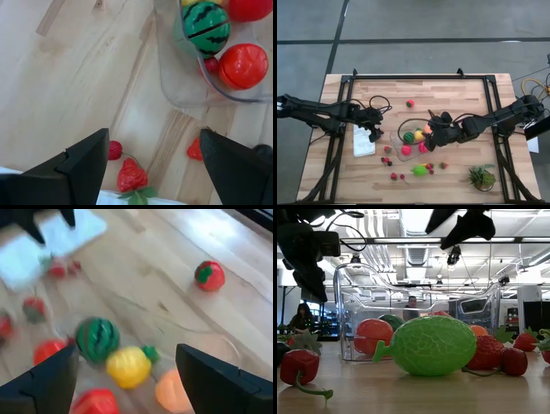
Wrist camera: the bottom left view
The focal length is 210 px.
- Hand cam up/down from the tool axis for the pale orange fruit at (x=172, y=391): down
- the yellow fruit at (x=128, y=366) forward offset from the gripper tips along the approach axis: 11.9 cm
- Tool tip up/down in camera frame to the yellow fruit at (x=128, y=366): down
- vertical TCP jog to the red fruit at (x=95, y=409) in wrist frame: 11.8 cm down
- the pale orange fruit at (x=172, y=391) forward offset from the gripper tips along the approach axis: 9.7 cm
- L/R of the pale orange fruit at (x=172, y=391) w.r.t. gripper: right
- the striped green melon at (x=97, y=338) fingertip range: 15.6 cm
